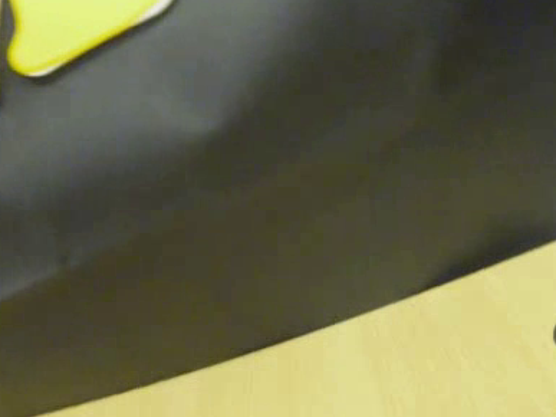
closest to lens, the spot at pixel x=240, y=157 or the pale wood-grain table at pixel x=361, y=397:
The pale wood-grain table at pixel x=361, y=397.
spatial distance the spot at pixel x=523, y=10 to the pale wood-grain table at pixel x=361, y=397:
14.8 inches.
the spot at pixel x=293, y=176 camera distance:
14.1 inches.
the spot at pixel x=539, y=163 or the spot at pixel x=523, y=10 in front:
The spot at pixel x=523, y=10.
